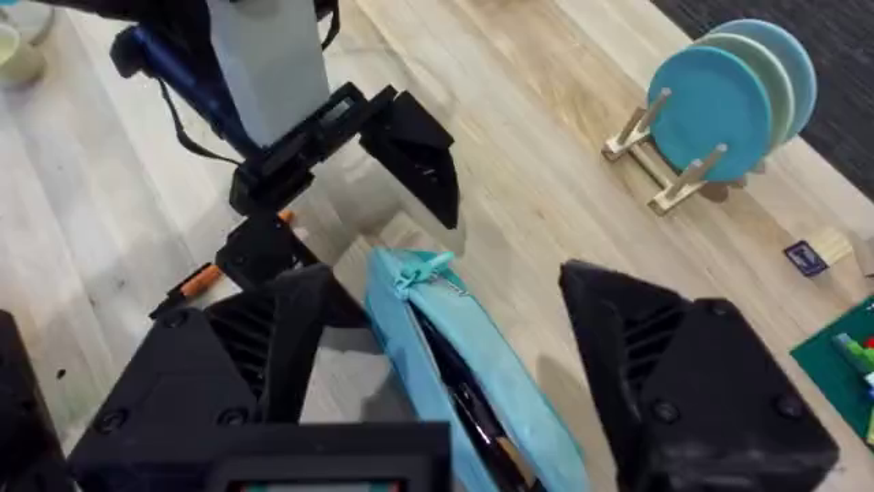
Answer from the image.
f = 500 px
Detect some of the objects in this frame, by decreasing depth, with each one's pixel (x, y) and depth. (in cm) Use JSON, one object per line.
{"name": "beige cup", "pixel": [21, 63], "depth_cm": 50.3}
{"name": "orange marker", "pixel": [209, 275], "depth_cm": 43.2}
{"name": "blue plate", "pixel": [716, 99], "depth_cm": 39.9}
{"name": "blue plate", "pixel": [794, 56], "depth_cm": 37.1}
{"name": "light blue pencil case", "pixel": [409, 293], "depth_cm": 32.9}

